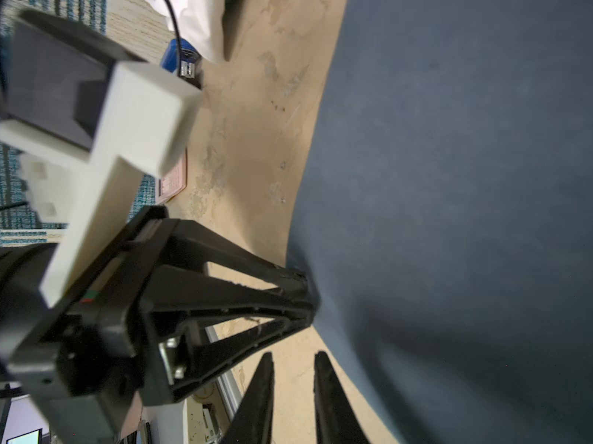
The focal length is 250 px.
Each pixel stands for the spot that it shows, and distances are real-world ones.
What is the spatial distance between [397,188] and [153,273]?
0.338ft

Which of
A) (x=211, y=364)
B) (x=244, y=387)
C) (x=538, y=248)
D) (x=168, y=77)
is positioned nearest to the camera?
(x=538, y=248)

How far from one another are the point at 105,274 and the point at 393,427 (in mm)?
139

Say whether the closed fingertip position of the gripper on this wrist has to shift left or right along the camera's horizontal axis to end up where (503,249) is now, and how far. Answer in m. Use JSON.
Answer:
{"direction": "right", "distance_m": 0.058}

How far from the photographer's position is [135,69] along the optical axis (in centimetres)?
7.5

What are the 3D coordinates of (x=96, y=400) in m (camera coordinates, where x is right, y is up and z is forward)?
(-0.071, -0.059, 0.087)

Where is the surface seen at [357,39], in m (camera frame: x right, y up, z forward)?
(0.024, 0.069, 0.099)

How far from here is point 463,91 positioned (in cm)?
7.2

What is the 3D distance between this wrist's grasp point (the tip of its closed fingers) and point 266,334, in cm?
3.8

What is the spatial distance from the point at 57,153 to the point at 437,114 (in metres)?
0.120

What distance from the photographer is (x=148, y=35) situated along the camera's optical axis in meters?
0.440

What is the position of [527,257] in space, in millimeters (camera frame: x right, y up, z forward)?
(59, -9, 65)

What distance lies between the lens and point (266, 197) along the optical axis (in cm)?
19.5

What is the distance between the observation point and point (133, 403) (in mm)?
110

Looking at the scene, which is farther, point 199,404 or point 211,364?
point 199,404

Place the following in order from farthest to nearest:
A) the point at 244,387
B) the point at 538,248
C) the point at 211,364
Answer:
the point at 244,387, the point at 211,364, the point at 538,248

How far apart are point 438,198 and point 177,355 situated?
0.123 m

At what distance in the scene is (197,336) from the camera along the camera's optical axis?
0.127 meters

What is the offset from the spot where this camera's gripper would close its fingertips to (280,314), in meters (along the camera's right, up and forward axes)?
(-0.006, 0.007, 0.030)

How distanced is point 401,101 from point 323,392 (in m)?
0.089

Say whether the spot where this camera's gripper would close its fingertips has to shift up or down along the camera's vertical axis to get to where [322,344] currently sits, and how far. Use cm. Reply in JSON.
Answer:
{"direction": "down", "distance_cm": 1.8}

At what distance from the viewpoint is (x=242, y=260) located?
0.139m

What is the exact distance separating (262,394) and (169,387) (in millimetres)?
74

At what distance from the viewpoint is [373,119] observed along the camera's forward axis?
93 mm

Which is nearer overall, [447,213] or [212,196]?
[447,213]

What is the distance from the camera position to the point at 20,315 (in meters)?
0.102

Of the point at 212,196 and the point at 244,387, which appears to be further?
the point at 212,196
